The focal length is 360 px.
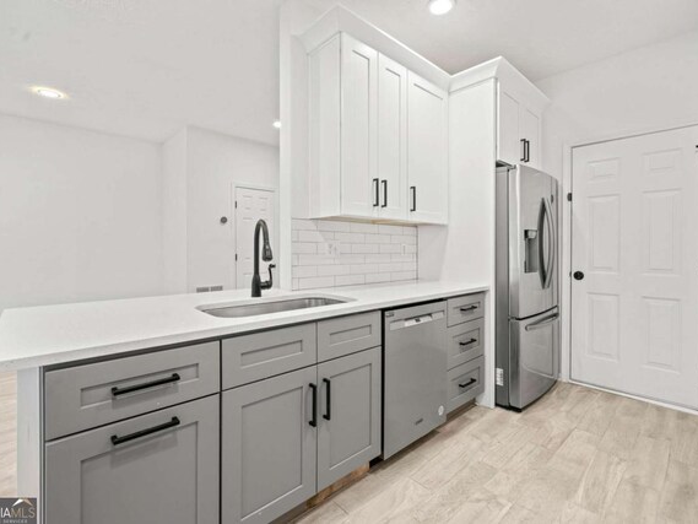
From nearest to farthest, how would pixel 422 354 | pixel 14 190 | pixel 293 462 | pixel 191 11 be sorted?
pixel 293 462
pixel 422 354
pixel 191 11
pixel 14 190

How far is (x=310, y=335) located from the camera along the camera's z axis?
1.52 m

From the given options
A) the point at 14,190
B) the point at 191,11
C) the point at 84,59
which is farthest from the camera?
the point at 14,190

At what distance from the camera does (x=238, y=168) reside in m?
5.26

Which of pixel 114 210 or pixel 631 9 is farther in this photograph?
pixel 114 210

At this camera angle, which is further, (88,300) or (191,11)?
(88,300)

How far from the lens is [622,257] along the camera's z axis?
2874mm

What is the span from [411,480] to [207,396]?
119cm

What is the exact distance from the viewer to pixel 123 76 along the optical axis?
11.2 feet

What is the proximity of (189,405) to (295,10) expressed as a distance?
7.75ft

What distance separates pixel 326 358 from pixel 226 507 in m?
0.63

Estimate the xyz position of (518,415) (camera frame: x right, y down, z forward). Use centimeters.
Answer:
(120, 108, 252)

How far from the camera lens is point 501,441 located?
2180 mm

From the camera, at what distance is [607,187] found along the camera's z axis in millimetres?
2933

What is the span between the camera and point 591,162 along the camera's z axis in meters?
3.01

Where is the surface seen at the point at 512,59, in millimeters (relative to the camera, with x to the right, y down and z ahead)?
(1392, -1725, 3039)

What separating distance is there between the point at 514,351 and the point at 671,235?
1495mm

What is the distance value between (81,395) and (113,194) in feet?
15.9

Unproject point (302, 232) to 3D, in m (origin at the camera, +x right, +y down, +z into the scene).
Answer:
(-0.31, -0.19, 2.35)

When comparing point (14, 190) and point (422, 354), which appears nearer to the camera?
point (422, 354)

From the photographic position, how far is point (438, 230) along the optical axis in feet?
9.90

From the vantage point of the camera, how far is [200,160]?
4839 millimetres

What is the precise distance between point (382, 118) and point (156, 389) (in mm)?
2019
